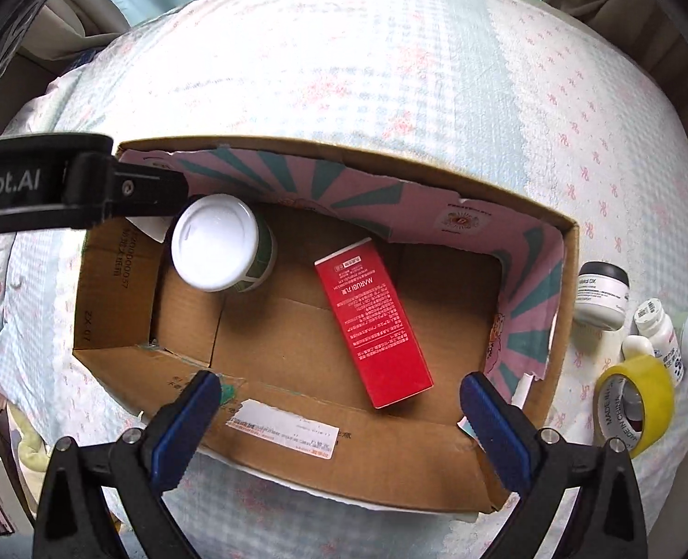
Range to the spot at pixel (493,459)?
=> 7.4 cm
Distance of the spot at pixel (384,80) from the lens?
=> 23.0 cm
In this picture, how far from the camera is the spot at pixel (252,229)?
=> 17.8 cm
